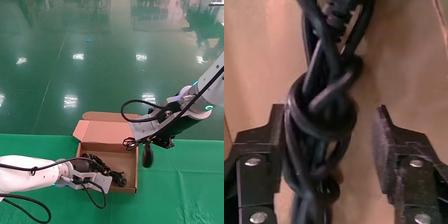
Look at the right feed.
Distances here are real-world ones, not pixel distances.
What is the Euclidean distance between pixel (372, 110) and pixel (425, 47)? about 44mm
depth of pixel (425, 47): about 175mm
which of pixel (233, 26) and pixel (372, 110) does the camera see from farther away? pixel (233, 26)
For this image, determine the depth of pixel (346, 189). about 216mm
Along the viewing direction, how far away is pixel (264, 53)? about 222mm
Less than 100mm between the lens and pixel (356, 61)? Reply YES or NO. NO
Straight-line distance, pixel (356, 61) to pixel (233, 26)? about 96mm
